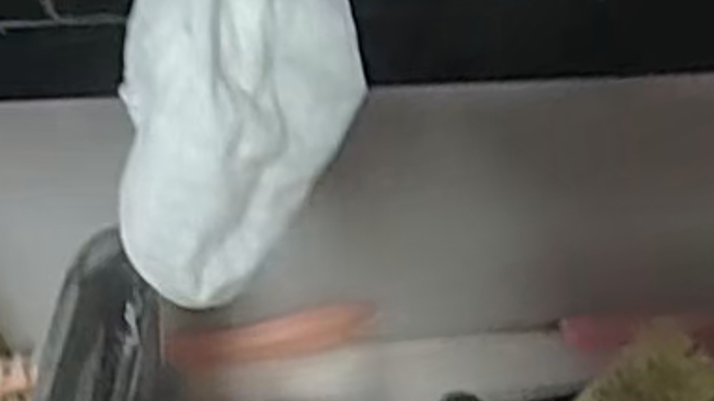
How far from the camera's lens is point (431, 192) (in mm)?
489

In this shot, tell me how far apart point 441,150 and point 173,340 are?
0.136m

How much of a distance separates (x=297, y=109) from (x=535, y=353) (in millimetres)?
308

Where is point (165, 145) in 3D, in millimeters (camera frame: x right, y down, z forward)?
(-32, -9, 194)

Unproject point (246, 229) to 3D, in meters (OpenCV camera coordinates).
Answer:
(-0.020, 0.005, 0.211)

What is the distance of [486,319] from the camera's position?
1.666 ft

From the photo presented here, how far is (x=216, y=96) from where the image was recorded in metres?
0.193

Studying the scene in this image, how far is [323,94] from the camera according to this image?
20.9cm

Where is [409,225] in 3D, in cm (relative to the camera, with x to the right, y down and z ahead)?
(2.2, 1.1, 48.7)

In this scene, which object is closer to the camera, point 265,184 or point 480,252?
point 265,184

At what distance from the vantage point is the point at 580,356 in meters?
0.492

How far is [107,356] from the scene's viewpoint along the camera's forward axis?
0.272m

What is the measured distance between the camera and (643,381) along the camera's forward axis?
0.440 meters

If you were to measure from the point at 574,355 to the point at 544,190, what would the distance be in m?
0.070

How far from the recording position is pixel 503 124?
48.7 cm

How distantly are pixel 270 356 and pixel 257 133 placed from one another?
27.4 centimetres

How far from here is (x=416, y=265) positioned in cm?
49.2

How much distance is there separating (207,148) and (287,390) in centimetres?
28.5

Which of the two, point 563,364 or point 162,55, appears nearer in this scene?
point 162,55

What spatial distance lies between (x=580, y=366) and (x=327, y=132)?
30.8 cm
